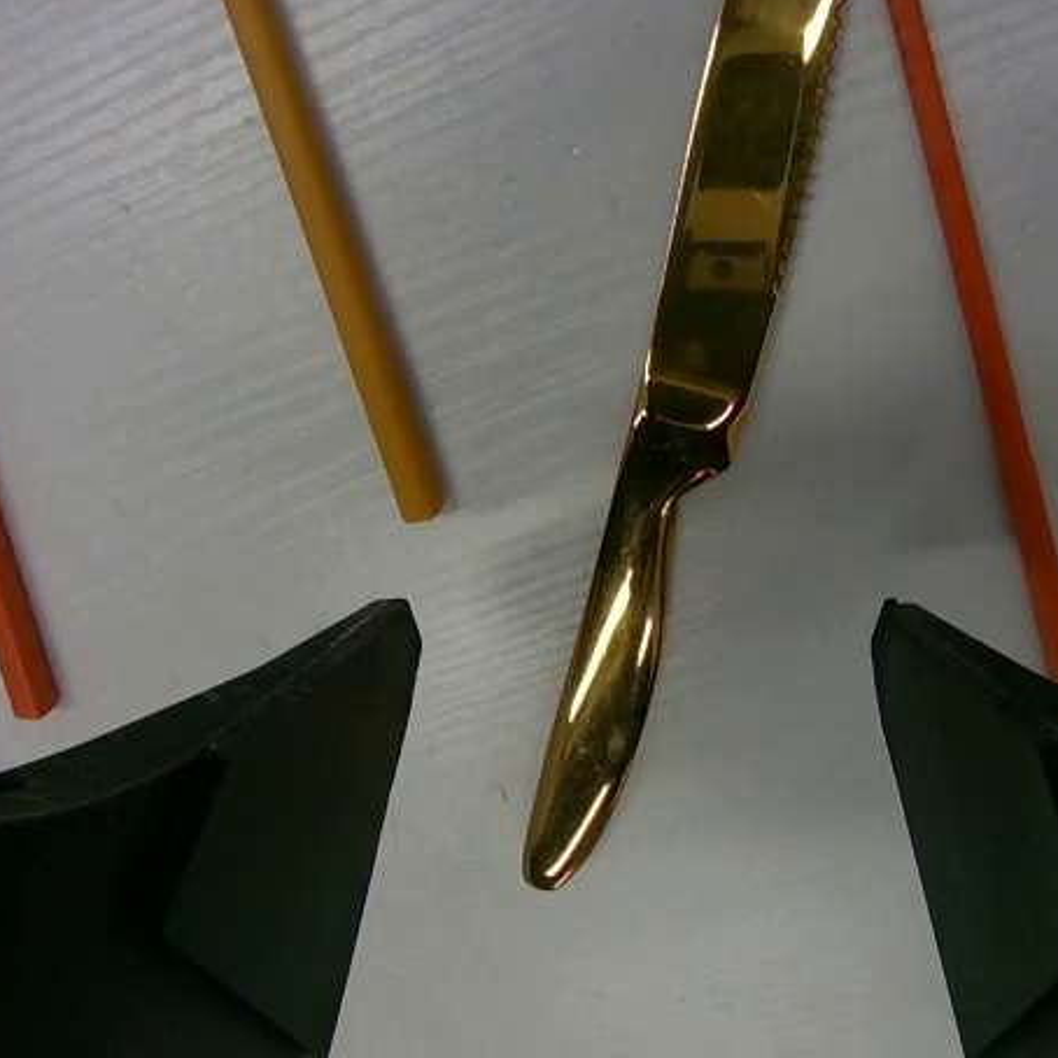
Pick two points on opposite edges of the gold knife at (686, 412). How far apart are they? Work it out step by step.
Real size ≈ 1.7 cm
Edges: (638, 401), (740, 425)
Apparent size = √((740 − 638)² + (425 − 401)²) = 105 px
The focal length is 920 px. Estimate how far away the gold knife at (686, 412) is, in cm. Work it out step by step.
Depth = focal length × real size / apparent size = 920 × 1.7 / 105 = 14.9 cm
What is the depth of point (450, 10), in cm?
13.5
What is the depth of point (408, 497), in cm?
16.2
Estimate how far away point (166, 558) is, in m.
0.176
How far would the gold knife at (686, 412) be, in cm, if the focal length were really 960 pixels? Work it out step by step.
Depth = focal length × real size / apparent size = 960 × 1.7 / 105 = 15.5 cm
